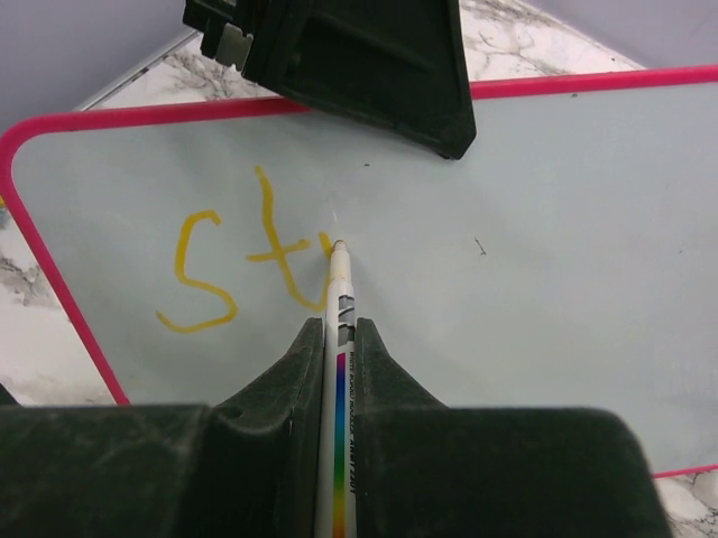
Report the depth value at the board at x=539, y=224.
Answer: ~18.4 cm
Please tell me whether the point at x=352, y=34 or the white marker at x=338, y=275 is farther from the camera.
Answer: The white marker at x=338, y=275
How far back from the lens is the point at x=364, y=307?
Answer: ~19.4 cm
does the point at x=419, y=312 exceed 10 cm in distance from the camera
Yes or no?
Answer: Yes
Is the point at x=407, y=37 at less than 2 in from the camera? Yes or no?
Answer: No
